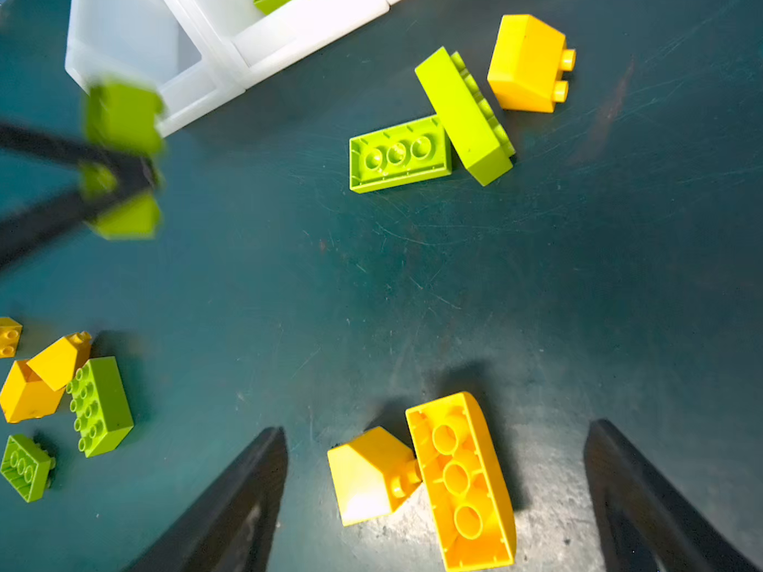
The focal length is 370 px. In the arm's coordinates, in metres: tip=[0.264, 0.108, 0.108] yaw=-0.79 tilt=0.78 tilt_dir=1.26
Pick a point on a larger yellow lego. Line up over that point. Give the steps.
Larger yellow lego: at (461, 473)
Spot straight below the gripper: (513, 397)
Error right in the picture ≈ -0.022 m
Error up in the picture ≈ -0.031 m
Picture right, in the arm's axes = (cos(yaw), sin(yaw)) = (cos(-0.79), sin(-0.79)) = (0.704, -0.710)
Picture up, in the arm's axes = (-sin(yaw), cos(yaw)) = (0.710, 0.704)
Move = error right · picture right + error up · picture up = -0.022 · (0.704, -0.710) + (-0.031) · (0.710, 0.704) = (-0.037, -0.006) m
New position = tip + move = (0.264, 0.108) + (-0.037, -0.006) = (0.227, 0.102) m
Distance to move = √((-0.037)² + (-0.006)²) = 0.037 m
Lined up before moving (within 0.02 m)? 0.037 ≥ 0.02, so no
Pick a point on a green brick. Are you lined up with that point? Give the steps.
Green brick: at (98, 405)
Spot straight below the gripper: (513, 397)
Error right in the picture ≈ -0.322 m
Error up in the picture ≈ -0.026 m
Picture right, in the arm's axes = (cos(yaw), sin(yaw)) = (cos(-0.79), sin(-0.79)) = (0.704, -0.710)
Picture up, in the arm's axes = (-sin(yaw), cos(yaw)) = (0.710, 0.704)
Move = error right · picture right + error up · picture up = -0.322 · (0.704, -0.710) + (-0.026) · (0.710, 0.704) = (-0.245, 0.210) m
New position = tip + move = (0.264, 0.108) + (-0.245, 0.210) = (0.019, 0.318) m
Distance to move = √((-0.245)² + 0.210²) = 0.323 m
Lined up (within 0.02 m)? 0.323 ≥ 0.02, so no
